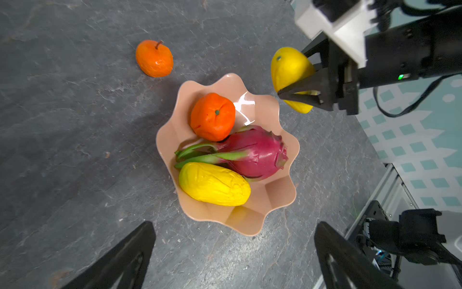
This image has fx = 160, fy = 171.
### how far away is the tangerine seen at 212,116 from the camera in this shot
0.238 m

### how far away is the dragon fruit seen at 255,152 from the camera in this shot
0.245 m

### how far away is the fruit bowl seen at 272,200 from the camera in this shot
0.281 m

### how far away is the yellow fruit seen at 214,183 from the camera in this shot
0.218 m

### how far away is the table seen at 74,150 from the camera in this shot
0.226 m

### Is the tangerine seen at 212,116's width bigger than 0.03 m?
yep

